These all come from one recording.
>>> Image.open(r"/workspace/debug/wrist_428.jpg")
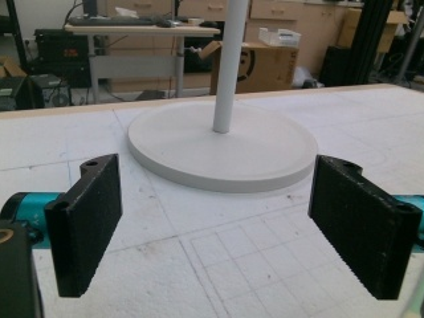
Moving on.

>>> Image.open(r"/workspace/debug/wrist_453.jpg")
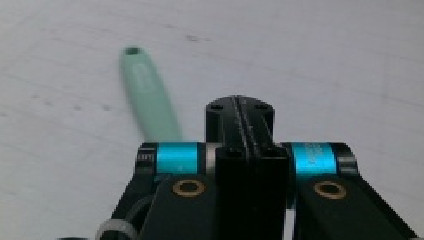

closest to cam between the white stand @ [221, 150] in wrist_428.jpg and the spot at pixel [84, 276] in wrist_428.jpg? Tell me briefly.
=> Going with the spot at pixel [84, 276] in wrist_428.jpg.
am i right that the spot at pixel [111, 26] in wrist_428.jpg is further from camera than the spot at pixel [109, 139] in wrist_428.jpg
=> yes
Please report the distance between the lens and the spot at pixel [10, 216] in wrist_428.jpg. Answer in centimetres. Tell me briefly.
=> Depth: 7 cm.
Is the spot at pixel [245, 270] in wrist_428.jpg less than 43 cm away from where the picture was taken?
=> yes
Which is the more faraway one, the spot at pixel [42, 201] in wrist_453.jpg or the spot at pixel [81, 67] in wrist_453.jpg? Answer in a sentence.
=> It's the spot at pixel [81, 67] in wrist_453.jpg.
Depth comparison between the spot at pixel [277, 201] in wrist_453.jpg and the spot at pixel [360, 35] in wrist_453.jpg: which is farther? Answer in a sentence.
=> My answer is the spot at pixel [360, 35] in wrist_453.jpg.
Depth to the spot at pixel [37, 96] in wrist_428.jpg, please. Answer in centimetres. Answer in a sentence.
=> I'd estimate 146 cm.
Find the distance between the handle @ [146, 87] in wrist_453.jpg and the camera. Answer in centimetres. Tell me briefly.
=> 19 cm.
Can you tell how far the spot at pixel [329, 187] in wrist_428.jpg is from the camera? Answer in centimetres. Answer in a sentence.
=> I'd say 10 cm.
